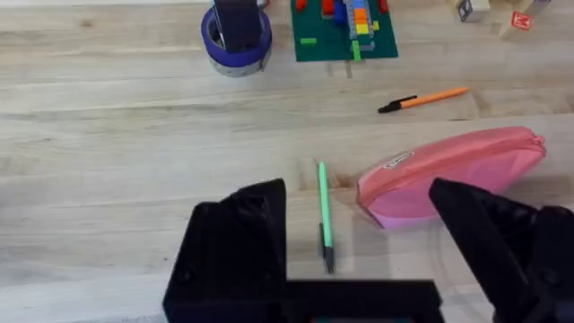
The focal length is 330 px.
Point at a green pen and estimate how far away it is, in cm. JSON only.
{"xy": [326, 236], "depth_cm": 42.3}
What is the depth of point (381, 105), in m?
0.49
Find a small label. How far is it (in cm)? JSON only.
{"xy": [404, 156], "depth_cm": 42.1}
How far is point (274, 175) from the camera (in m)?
0.45
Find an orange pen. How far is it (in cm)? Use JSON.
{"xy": [411, 101], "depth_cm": 48.3}
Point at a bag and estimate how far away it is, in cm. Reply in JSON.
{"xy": [482, 158], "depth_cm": 38.3}
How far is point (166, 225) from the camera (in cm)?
42.4
